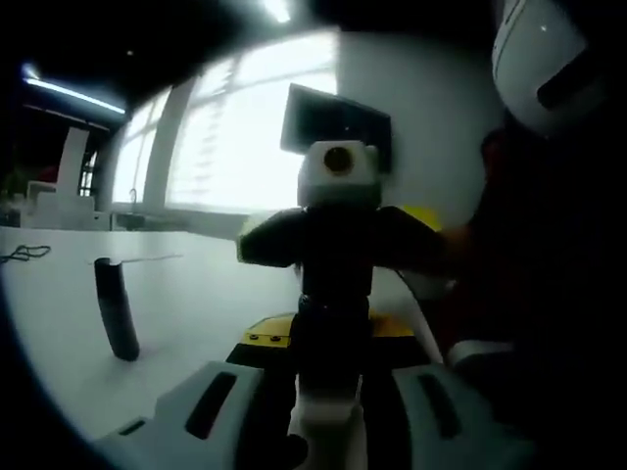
**How far back from the lens is the surface at x=262, y=144?**
roughly 1360 mm

**For my depth test, please say which of the surface at x=442, y=177 and the surface at x=243, y=168 is the farther object.**
the surface at x=243, y=168

**How far is the surface at x=166, y=301 from me, looking through this camera?**
roughly 217 mm

**Please compare the surface at x=260, y=258 and the surface at x=399, y=165 and say which is nearer to the camera.**
the surface at x=260, y=258

**For this image, determine the depth of the surface at x=426, y=155.**
roughly 1051 mm

**The surface at x=426, y=155 and the surface at x=262, y=144: distance?**
roughly 1098 mm

